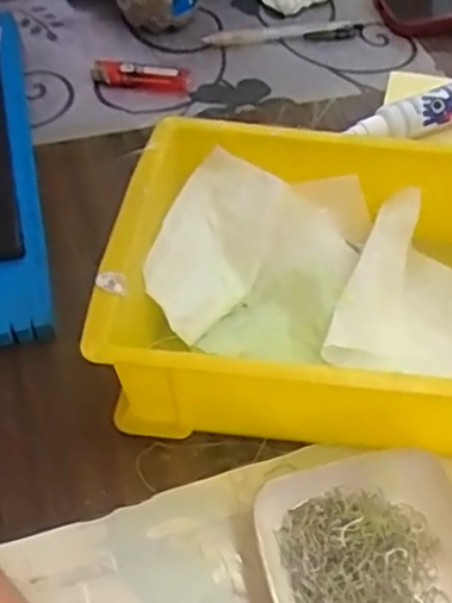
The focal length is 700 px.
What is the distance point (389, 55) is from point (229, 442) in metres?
0.390

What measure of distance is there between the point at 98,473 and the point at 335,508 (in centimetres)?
12.0

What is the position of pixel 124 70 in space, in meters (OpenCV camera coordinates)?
(-0.077, -0.176, 0.564)

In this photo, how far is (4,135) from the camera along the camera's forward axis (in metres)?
0.536

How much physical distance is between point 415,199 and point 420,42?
0.274 m

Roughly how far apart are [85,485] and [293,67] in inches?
15.52

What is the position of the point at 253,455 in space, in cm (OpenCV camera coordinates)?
(1.4, 7.9, 35.7)

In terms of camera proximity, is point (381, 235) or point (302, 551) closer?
point (302, 551)

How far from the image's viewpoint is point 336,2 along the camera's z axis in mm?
653

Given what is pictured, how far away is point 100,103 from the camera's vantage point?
0.554 m

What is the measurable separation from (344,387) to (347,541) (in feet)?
0.237

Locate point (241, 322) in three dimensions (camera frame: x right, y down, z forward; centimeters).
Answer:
(0.9, 1.2, 39.8)

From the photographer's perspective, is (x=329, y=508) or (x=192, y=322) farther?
(x=192, y=322)

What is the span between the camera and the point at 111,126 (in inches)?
20.84

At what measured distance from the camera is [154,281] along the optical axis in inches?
14.84

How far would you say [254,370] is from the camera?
11.83 inches

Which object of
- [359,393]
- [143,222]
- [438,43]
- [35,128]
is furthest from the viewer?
[438,43]

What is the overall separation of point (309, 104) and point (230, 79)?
0.069m

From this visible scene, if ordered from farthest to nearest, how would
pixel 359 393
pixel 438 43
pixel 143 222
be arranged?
pixel 438 43 > pixel 143 222 > pixel 359 393

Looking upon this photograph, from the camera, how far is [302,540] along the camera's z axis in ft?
1.027

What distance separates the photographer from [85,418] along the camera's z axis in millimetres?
376

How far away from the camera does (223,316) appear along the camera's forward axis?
1.312 ft

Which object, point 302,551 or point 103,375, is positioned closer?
point 302,551
